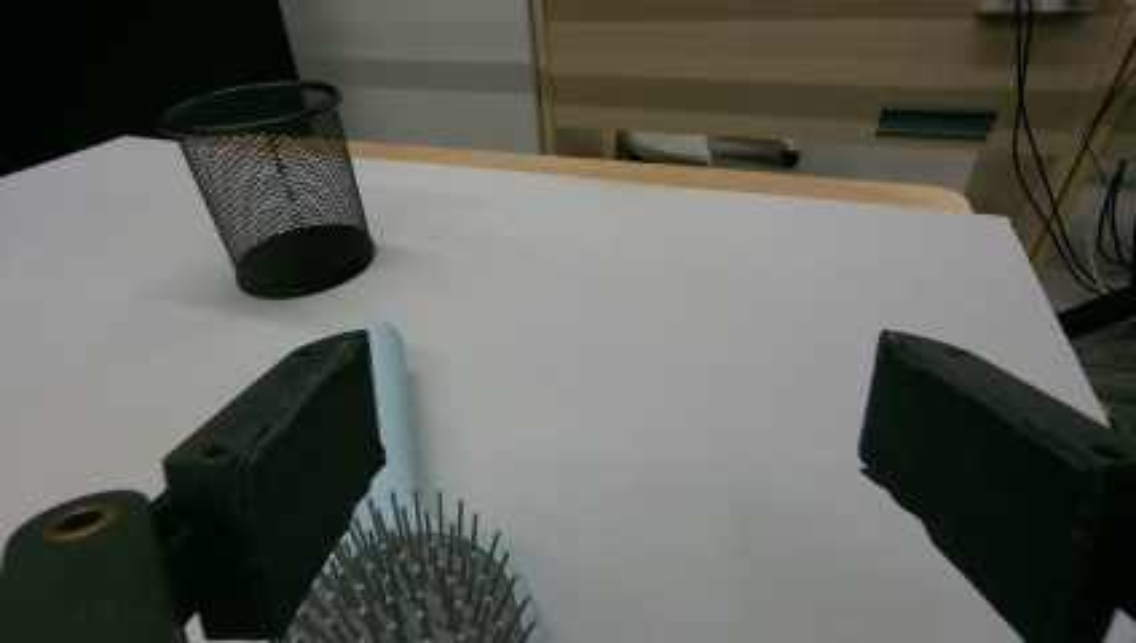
Q1. Give your best guess for how wide the cup is. (Unit: centimeters)
A1. 7.5

Q2. How long is the cup, in centimeters?
A2. 12.6

Q3. depth of the cup
(Unit: centimeters)
A3. 29.7

